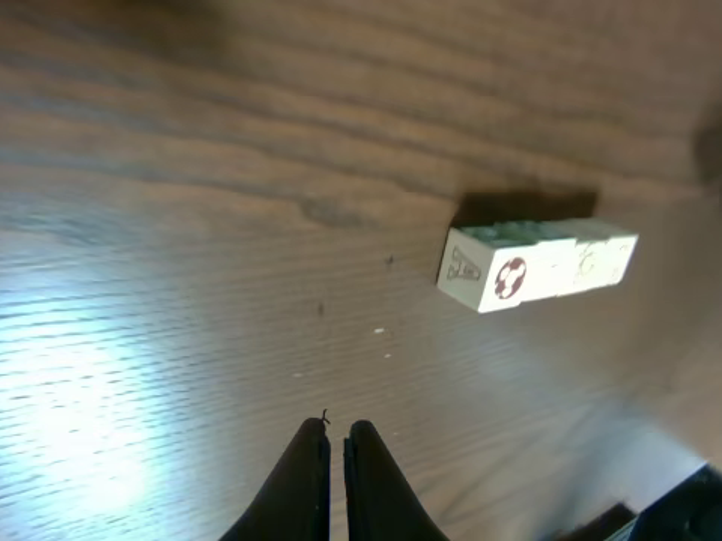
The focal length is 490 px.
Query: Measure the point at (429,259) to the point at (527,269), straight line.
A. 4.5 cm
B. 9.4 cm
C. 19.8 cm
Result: A
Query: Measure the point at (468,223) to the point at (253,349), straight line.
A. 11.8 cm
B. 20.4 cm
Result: A
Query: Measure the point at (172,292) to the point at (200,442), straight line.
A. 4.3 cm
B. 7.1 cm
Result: B
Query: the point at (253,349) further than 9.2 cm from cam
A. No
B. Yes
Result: B
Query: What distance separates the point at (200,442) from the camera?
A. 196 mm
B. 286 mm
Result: A
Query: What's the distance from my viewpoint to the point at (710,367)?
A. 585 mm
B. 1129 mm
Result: A
